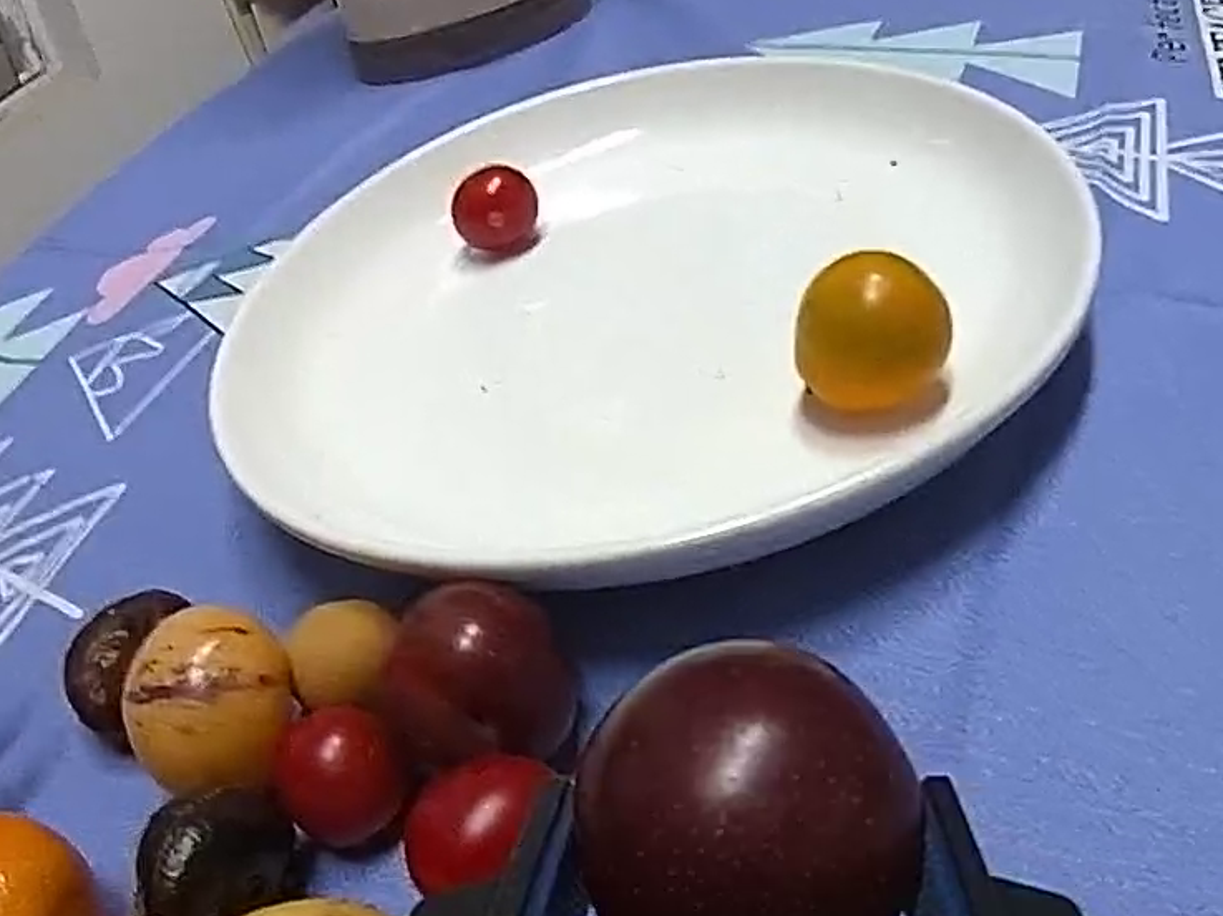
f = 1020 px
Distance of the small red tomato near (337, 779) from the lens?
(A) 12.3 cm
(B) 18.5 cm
(B) 18.5 cm

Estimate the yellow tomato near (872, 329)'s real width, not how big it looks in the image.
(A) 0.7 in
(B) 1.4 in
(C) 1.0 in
(B) 1.4 in

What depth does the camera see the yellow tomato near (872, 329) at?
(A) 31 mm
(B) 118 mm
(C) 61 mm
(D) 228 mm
(D) 228 mm

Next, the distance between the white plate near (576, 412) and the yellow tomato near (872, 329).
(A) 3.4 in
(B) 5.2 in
(A) 3.4 in

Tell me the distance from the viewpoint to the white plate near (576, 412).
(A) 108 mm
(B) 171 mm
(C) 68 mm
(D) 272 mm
(D) 272 mm

